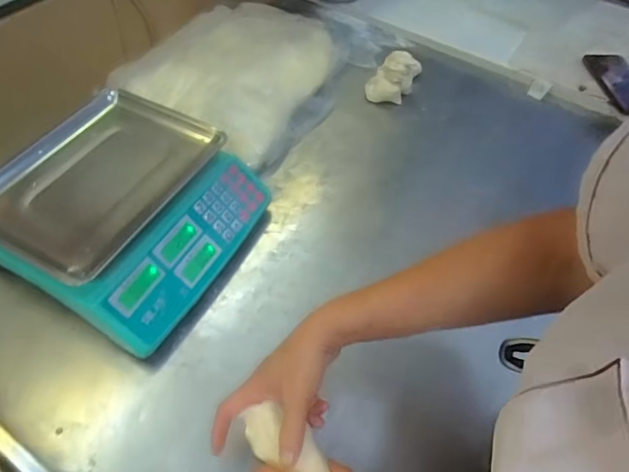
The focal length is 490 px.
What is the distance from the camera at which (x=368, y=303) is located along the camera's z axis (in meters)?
0.430

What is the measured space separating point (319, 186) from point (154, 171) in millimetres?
241

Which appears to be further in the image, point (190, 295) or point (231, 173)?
point (231, 173)

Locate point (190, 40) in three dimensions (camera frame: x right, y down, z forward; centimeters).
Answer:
(-20.9, -32.8, 80.4)

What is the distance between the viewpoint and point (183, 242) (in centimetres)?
58.8

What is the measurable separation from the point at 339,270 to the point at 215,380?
20.9cm

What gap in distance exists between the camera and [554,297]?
1.267ft

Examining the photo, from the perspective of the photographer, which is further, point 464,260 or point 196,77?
point 196,77

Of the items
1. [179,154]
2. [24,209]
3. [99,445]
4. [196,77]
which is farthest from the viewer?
[196,77]

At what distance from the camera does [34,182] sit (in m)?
0.566

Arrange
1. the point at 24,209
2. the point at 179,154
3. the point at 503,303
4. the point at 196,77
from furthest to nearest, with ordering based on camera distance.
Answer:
1. the point at 196,77
2. the point at 179,154
3. the point at 24,209
4. the point at 503,303

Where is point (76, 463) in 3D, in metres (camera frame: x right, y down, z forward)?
(-0.233, 0.222, 0.476)

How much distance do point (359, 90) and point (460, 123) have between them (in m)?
0.183

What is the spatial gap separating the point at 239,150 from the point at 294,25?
29.3 centimetres

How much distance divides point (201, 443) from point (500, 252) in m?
0.348

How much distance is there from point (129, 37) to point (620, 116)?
0.805 meters

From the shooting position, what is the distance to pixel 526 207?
0.723 meters

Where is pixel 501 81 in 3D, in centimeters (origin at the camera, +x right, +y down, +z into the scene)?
(32.0, -26.5, 84.2)

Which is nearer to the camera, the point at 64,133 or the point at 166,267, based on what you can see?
the point at 166,267

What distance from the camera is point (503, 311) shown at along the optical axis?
40.8cm

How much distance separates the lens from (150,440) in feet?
1.628

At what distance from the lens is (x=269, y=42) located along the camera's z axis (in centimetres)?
82.6

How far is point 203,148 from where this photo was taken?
61.8cm
